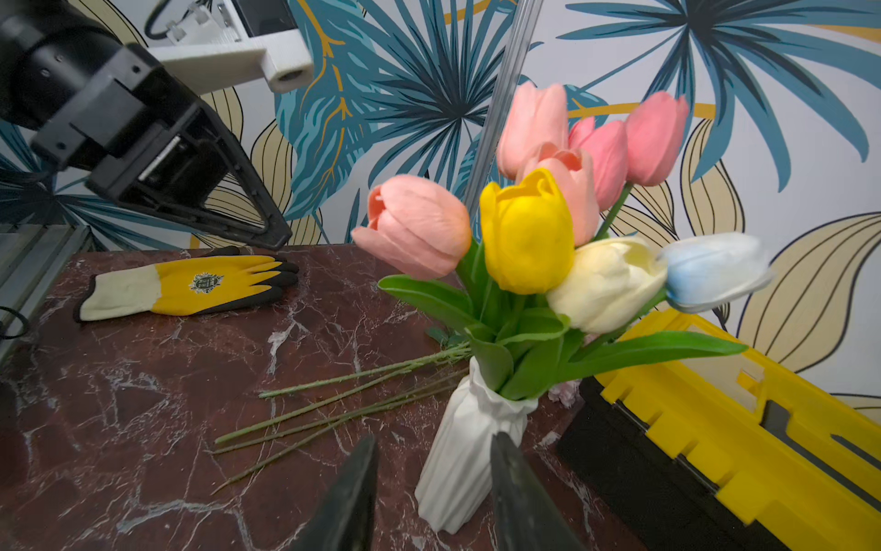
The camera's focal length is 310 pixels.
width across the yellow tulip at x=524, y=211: 3.1 centimetres.
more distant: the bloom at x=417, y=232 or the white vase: The white vase.
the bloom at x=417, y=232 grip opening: 4.0 centimetres.
